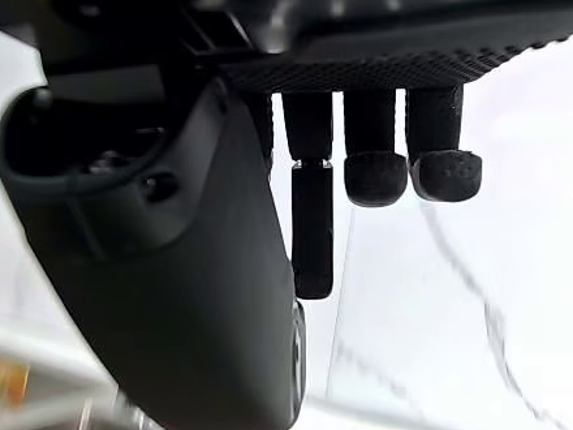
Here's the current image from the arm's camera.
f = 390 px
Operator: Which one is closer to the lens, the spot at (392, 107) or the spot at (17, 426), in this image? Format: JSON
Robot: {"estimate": "spot at (392, 107)"}
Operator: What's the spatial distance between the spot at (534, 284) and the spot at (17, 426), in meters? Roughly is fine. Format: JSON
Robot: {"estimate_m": 0.45}
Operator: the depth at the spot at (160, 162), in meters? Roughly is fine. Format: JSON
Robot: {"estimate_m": 0.05}
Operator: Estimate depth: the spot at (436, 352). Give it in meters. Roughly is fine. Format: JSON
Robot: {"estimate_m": 0.38}
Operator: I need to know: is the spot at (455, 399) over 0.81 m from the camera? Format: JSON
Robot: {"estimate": false}
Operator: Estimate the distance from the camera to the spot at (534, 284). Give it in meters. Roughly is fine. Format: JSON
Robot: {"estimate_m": 0.35}
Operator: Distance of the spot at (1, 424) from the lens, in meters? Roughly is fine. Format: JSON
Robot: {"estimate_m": 0.33}
